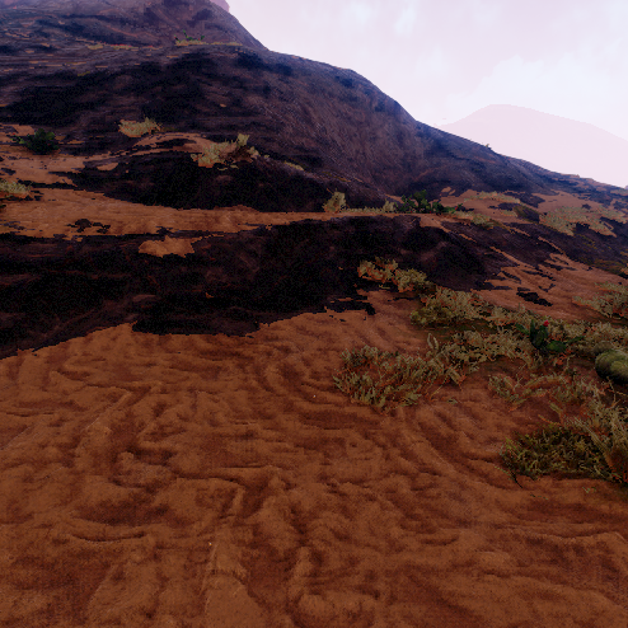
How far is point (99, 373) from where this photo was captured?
3.34 meters

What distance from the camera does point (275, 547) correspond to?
5.66ft

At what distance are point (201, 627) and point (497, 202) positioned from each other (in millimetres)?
14229

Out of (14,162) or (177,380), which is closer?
(177,380)

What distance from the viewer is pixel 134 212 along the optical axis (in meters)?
6.09

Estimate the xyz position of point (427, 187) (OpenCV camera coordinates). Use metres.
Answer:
(5.01, -5.57, 17.63)

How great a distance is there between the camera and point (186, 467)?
2.25 meters

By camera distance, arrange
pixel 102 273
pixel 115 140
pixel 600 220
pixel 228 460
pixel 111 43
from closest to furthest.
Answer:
pixel 228 460
pixel 102 273
pixel 115 140
pixel 600 220
pixel 111 43

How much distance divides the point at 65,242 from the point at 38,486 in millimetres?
3289

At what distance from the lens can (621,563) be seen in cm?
160

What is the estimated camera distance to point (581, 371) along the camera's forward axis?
3.70 m

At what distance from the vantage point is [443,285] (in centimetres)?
617

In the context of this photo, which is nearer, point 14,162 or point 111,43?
point 14,162

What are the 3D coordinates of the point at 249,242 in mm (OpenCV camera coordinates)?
(-871, -992, 5557)

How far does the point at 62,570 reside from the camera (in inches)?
63.6

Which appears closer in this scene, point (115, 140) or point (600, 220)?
point (115, 140)

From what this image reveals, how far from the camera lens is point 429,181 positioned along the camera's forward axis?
1794 centimetres

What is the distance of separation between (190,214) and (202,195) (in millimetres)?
1824

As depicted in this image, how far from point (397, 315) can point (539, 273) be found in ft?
13.9

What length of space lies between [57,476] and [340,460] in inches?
58.6

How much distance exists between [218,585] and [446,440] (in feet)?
5.36

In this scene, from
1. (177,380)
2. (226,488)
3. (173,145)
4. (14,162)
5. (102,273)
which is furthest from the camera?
(173,145)

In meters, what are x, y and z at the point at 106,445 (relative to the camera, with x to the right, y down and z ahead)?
(-1.21, 0.77, 2.41)
